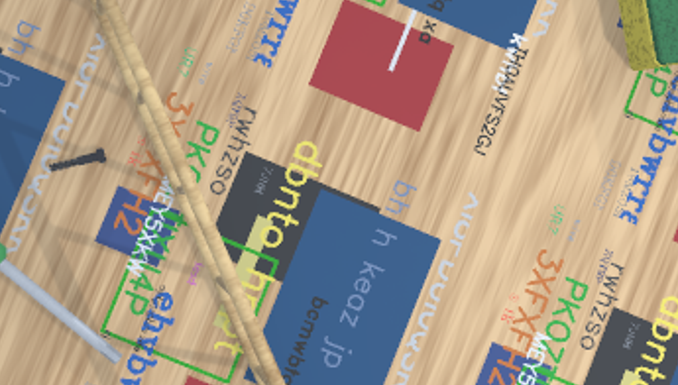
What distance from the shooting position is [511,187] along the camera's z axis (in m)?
0.613

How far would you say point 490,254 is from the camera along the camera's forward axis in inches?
24.03

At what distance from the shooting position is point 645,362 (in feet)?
2.057

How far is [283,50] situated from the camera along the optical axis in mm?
588

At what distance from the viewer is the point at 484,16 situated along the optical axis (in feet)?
2.000
